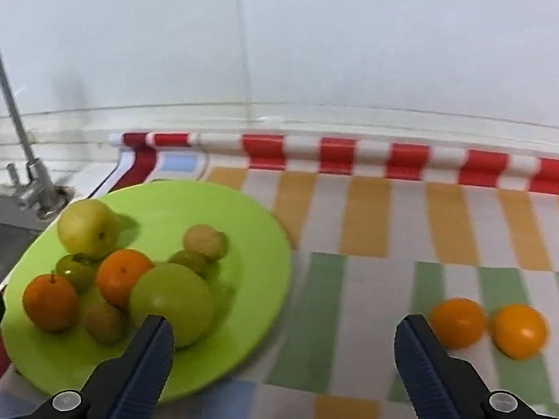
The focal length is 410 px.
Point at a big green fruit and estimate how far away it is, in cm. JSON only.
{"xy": [170, 291], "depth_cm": 21.8}
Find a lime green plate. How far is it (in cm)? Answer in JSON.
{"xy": [251, 279], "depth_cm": 26.8}
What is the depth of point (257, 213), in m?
0.315
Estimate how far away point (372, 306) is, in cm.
25.9
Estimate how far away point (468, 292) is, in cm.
26.1
